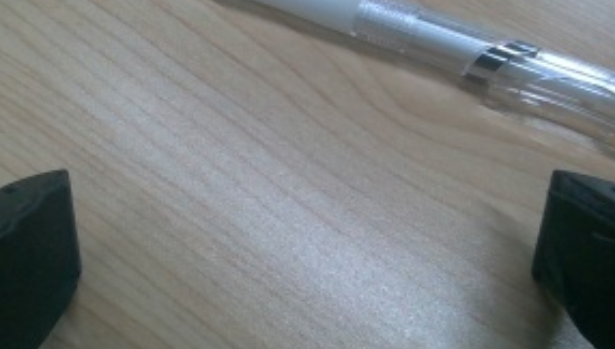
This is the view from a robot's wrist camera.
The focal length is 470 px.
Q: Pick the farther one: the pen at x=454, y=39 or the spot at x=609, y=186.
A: the pen at x=454, y=39
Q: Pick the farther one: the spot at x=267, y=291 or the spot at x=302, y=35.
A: the spot at x=302, y=35
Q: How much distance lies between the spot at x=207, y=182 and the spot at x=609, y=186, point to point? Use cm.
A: ~7.5 cm
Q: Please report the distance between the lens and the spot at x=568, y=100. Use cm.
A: ~11.4 cm
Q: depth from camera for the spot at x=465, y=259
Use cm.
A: ~10.2 cm
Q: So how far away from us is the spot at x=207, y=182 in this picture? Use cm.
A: ~10.4 cm
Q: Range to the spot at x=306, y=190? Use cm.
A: ~10.5 cm
